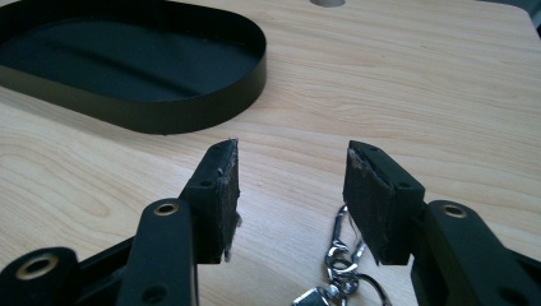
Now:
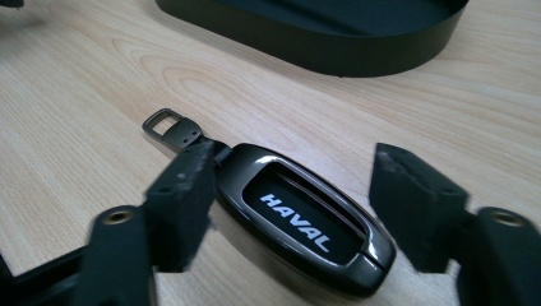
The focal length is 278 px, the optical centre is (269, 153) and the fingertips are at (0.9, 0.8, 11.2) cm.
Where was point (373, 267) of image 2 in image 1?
out of view
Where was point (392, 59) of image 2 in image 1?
[208, 114]
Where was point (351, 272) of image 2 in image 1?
out of view
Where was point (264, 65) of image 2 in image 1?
[94, 131]
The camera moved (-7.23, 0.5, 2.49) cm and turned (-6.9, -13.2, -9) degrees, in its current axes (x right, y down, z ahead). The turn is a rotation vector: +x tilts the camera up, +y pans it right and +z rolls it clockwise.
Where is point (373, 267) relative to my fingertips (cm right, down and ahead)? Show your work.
Match in image 1: out of view, so can't triangulate
Depth ≈ 10.4 cm
Right of the camera = (x - centre x) × depth / focal length = (373 - 269) × 10.4 / 278 = 3.9 cm
Down from the camera = (y - centre y) × depth / focal length = (267 - 153) × 10.4 / 278 = 4.3 cm
Offset = (right, down, depth) - fingertips = (3.9, 4.3, 10.4) - (0.9, 0.8, 11.2) = (3.0, 3.5, -0.8) cm
Would the fingertips close on that exact spot? no
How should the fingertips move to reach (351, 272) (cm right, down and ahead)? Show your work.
Match in image 1: out of view, so can't triangulate
Depth ≈ 10.2 cm
Right of the camera = (x - centre x) × depth / focal length = (351 - 269) × 10.2 / 278 = 3.0 cm
Down from the camera = (y - centre y) × depth / focal length = (272 - 153) × 10.2 / 278 = 4.4 cm
Offset = (right, down, depth) - fingertips = (3.0, 4.4, 10.2) - (0.9, 0.8, 11.2) = (2.1, 3.6, -1.0) cm
Would the fingertips close on that exact spot? no
